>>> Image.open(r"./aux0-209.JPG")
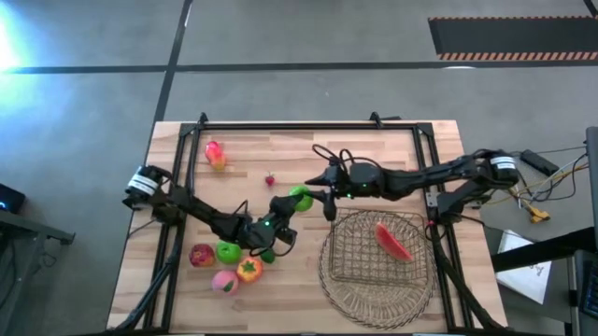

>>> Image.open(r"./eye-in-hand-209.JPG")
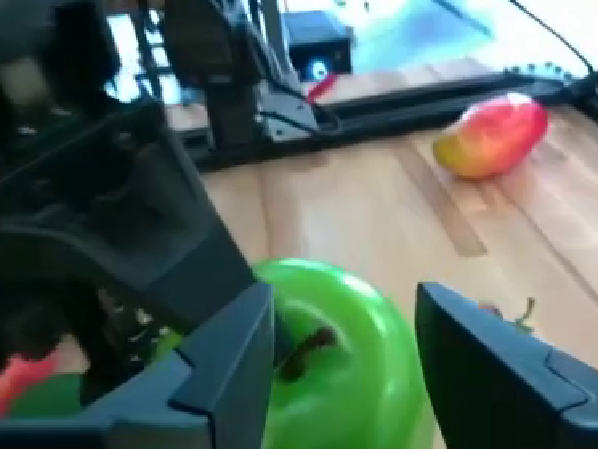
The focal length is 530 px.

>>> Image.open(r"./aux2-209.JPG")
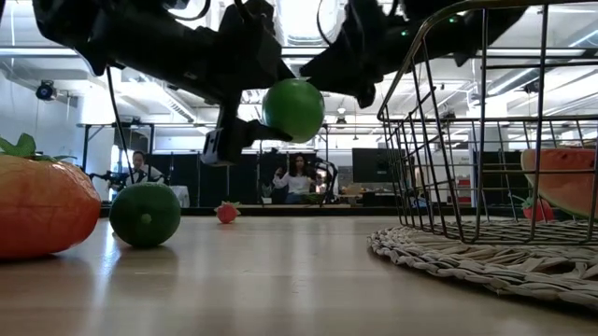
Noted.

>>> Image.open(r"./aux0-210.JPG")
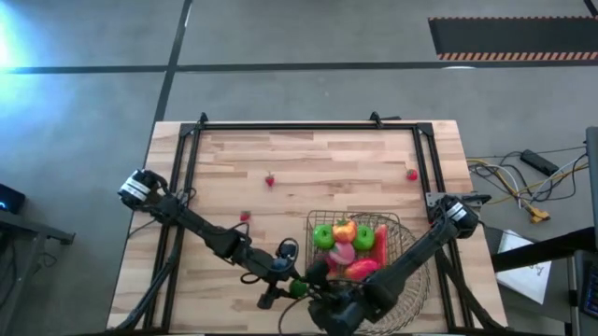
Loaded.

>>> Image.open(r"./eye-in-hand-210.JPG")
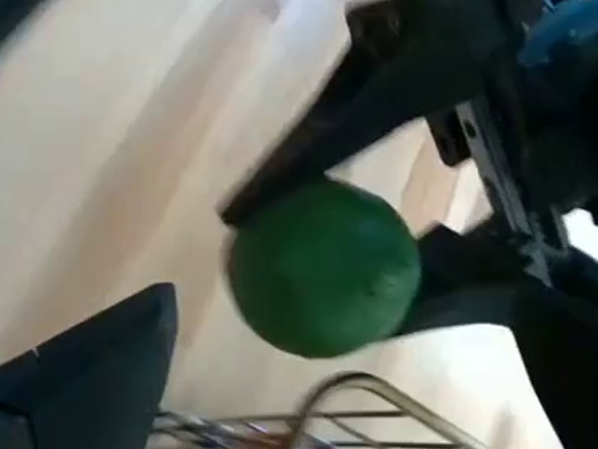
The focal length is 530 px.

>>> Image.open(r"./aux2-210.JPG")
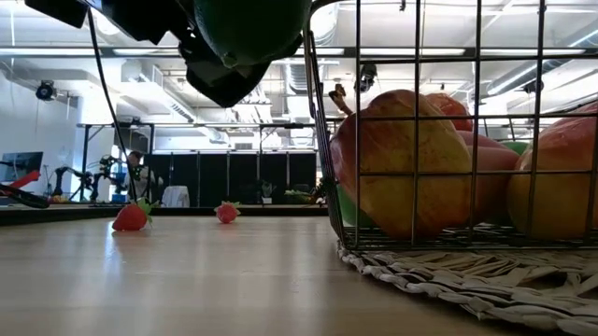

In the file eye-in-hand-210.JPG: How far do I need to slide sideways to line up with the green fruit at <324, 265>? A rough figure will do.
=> About 6 millimetres left.
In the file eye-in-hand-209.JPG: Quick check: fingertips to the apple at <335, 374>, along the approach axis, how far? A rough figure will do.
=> 12 millimetres along the approach axis.
